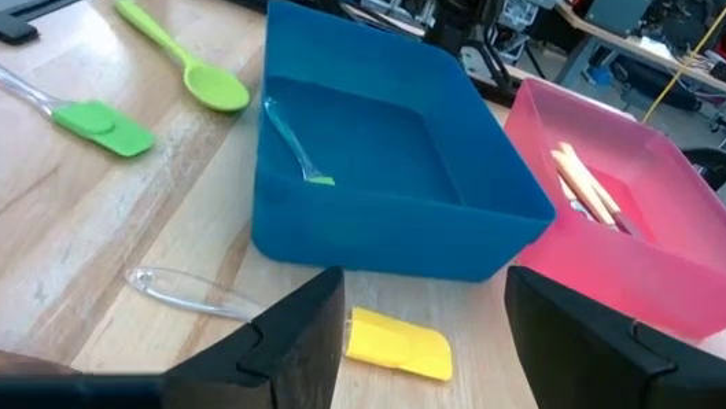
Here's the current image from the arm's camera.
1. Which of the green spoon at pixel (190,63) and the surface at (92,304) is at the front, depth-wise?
The surface at (92,304).
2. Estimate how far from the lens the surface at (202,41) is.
0.436 m.
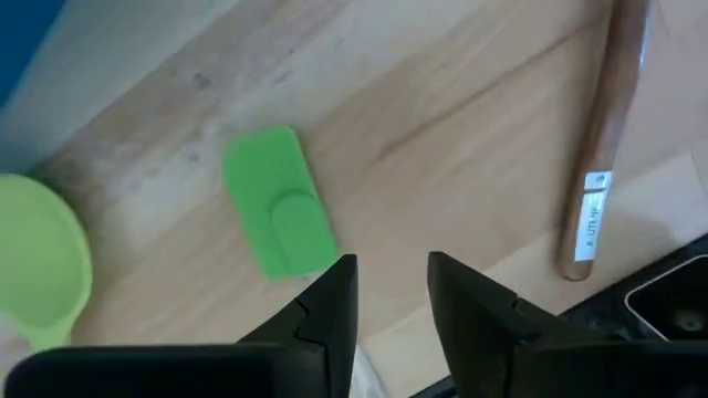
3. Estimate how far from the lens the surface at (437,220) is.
0.149 m.
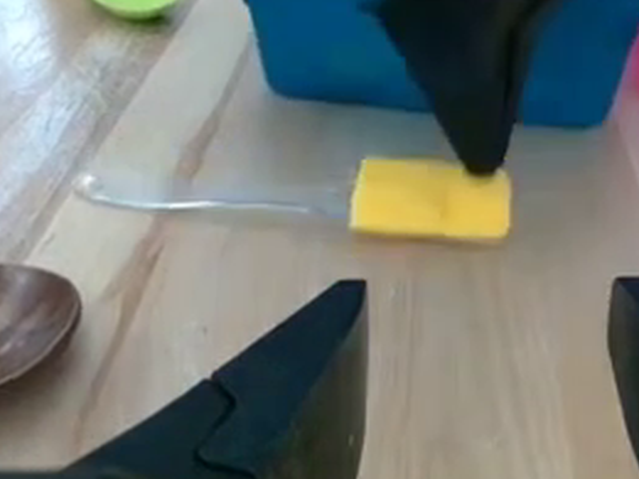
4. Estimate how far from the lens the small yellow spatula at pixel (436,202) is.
0.313 m.
